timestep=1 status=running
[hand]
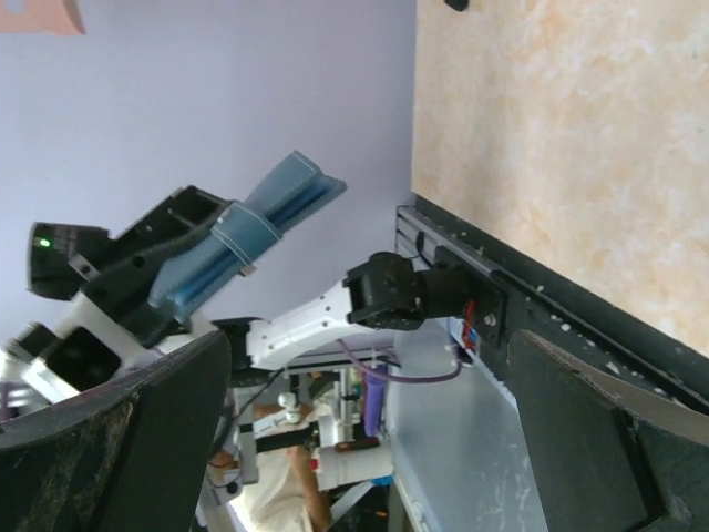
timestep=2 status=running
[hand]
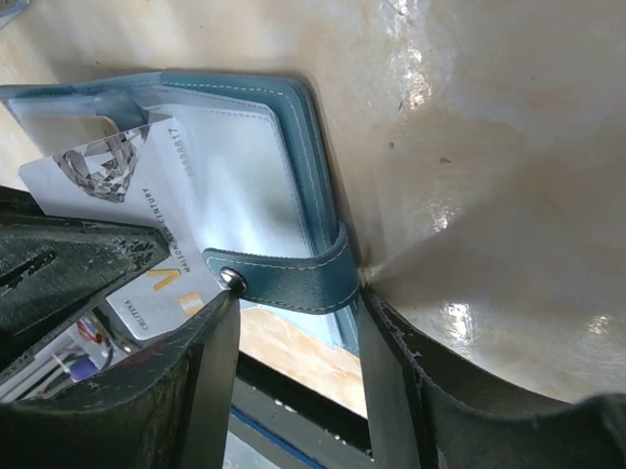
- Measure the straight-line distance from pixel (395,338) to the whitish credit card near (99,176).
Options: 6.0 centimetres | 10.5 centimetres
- 10.5 centimetres
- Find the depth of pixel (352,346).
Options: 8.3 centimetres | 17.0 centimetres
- 17.0 centimetres
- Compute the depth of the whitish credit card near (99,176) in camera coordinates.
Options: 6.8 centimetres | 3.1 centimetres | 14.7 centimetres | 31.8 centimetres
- 14.7 centimetres
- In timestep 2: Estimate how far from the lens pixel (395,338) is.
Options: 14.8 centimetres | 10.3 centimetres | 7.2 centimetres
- 10.3 centimetres
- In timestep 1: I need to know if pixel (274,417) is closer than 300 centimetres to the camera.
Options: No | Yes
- Yes
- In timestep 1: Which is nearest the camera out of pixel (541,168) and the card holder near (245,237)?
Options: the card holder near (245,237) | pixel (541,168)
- the card holder near (245,237)
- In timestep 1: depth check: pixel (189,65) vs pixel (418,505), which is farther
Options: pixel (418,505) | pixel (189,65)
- pixel (418,505)
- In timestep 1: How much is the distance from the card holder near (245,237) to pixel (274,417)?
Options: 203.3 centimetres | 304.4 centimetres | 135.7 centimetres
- 135.7 centimetres
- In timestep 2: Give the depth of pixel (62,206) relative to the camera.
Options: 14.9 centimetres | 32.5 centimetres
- 14.9 centimetres
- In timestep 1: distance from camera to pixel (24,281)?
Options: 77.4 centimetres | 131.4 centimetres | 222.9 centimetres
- 77.4 centimetres
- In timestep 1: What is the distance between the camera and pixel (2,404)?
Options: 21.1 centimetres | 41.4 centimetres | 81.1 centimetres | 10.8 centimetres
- 81.1 centimetres
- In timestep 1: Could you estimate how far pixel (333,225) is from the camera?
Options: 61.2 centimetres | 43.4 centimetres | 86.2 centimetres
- 86.2 centimetres
